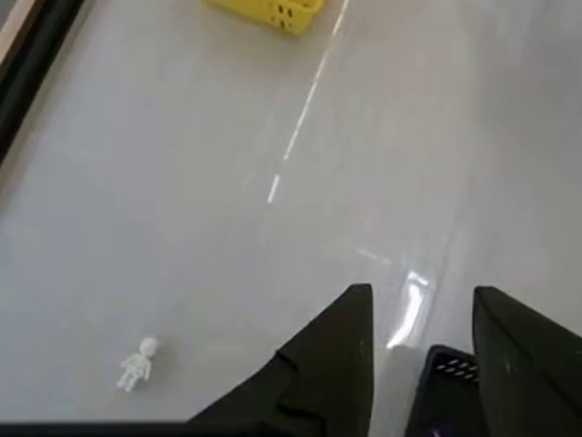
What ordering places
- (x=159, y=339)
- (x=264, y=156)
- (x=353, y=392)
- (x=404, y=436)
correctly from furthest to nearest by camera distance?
(x=264, y=156)
(x=159, y=339)
(x=404, y=436)
(x=353, y=392)

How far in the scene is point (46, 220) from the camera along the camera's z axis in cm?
39.8

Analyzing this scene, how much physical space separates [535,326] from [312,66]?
372 millimetres

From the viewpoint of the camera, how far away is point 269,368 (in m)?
0.07

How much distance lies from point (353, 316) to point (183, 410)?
1.027ft

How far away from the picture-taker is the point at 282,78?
16.72 inches

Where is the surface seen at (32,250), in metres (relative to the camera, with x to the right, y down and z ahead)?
(-0.169, 0.021, 0.393)

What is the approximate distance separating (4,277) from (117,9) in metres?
0.21

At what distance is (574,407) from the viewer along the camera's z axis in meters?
0.06

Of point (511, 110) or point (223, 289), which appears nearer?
point (223, 289)

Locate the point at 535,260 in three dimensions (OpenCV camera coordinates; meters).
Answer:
(0.188, 0.033, 0.397)

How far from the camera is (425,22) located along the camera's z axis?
1.441 feet

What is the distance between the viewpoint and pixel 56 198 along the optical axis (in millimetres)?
401

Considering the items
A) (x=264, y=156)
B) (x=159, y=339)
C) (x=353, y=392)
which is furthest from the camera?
(x=264, y=156)

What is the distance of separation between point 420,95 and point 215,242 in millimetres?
195

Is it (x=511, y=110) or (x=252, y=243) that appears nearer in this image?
(x=252, y=243)

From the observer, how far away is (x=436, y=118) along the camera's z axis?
1.380 ft

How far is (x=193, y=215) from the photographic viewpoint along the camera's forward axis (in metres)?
0.40

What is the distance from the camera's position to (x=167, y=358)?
1.243 ft

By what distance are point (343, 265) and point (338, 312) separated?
1.005ft

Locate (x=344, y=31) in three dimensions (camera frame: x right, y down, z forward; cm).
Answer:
(4.4, -15.0, 43.5)

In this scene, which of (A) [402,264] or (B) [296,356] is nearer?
(B) [296,356]

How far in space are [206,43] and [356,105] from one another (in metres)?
0.12
